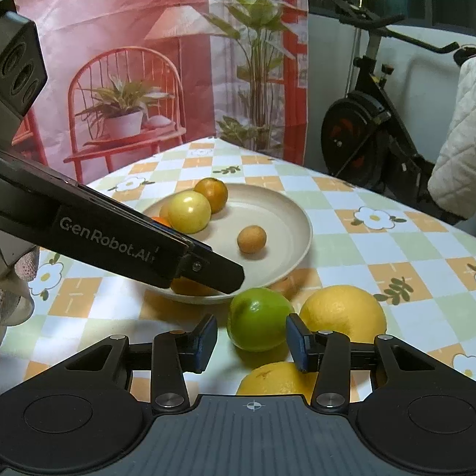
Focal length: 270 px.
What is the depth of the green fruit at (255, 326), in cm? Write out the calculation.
Actual size ≈ 4.0 cm
Opposite edges: (248, 351), (267, 289)
Size in the image = √((267 - 248)² + (351 - 289)²) = 65 px
Distance = focal length × actual size / size in the image = 270 × 4.0 / 65 = 16.6 cm
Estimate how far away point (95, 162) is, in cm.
83.8
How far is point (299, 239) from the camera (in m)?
0.27
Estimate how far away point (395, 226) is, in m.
0.32
